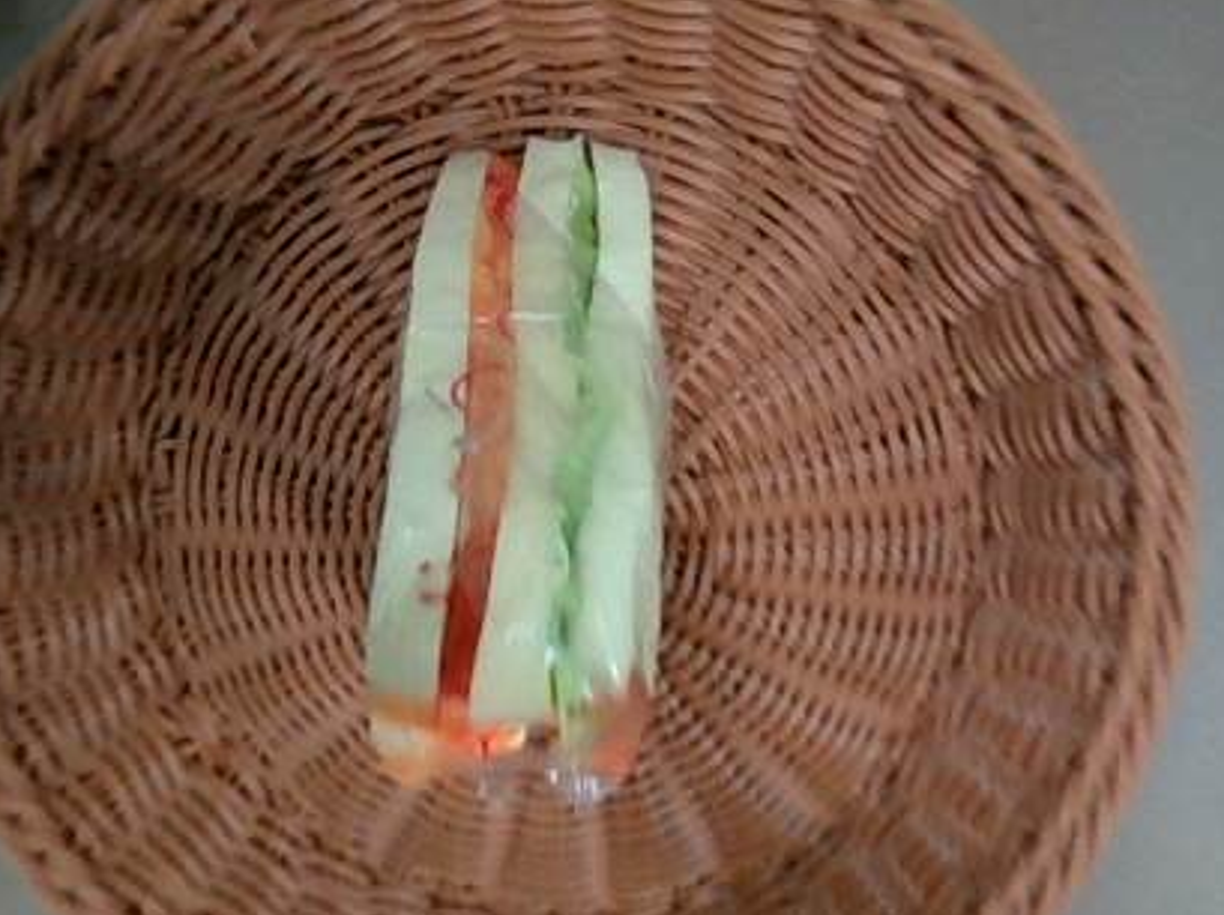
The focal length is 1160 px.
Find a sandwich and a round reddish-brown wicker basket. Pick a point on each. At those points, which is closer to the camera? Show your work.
Sandwich: at (516, 506), depth ≈ 24.2 cm
Round reddish-brown wicker basket: at (929, 584), depth ≈ 30.1 cm
Comparison: 24.2 < 30.1
Closer to the camera: sandwich
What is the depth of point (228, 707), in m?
0.296
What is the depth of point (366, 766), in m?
0.308
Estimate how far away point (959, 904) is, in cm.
28.6
